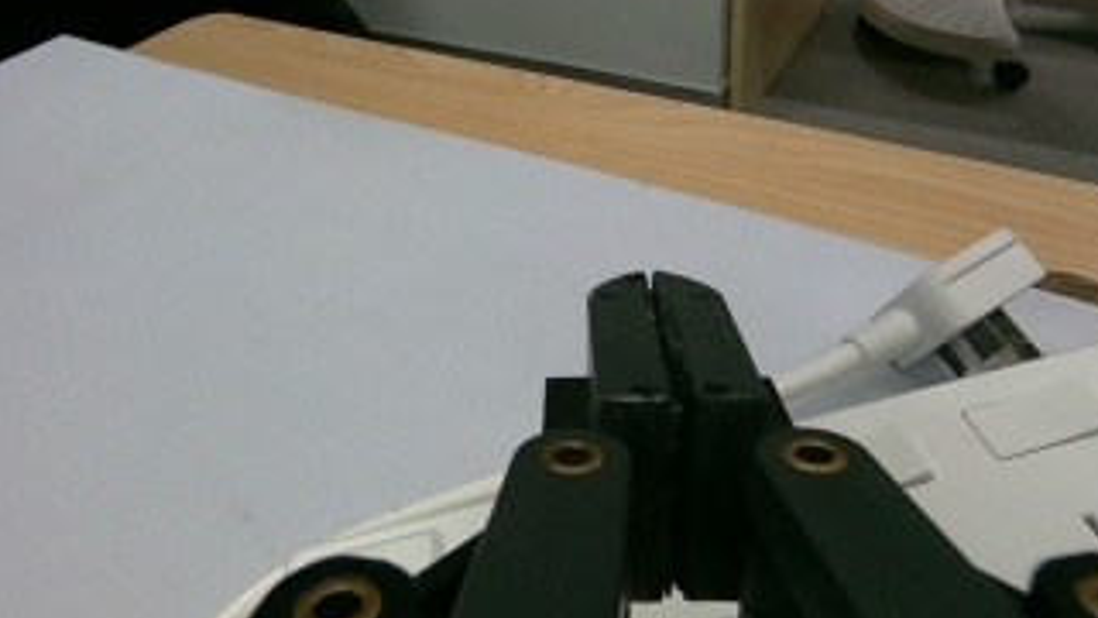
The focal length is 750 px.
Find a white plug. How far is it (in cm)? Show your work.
Position in the image: (969, 286)
Edge pixels: (893, 303), (925, 351)
Apparent size = sqrt((925 - 893)^2 + (351 - 303)^2) = 58 px
Physical size: about 1.4 cm
Depth = focal length * physical size / apparent size = 750 * 1.4 / 58 = 18.1 cm
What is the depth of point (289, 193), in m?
0.300
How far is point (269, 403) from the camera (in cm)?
21.9
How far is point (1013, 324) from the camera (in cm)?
19.6
